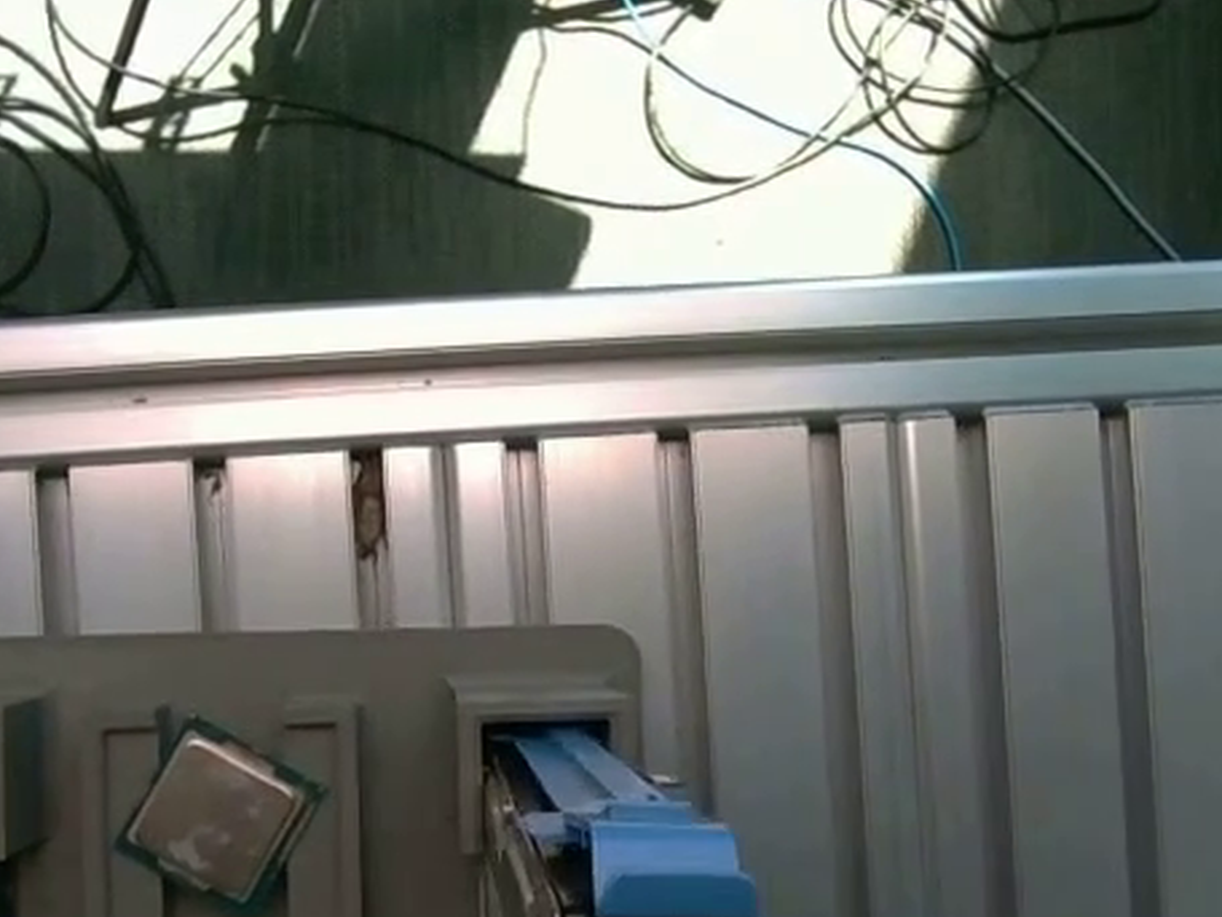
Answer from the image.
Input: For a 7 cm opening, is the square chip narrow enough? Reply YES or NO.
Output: YES
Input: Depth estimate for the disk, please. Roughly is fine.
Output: 12 cm
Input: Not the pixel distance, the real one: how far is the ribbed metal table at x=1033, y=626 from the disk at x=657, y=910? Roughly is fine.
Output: 21 cm
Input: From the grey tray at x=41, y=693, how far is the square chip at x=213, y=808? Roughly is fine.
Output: 5 cm
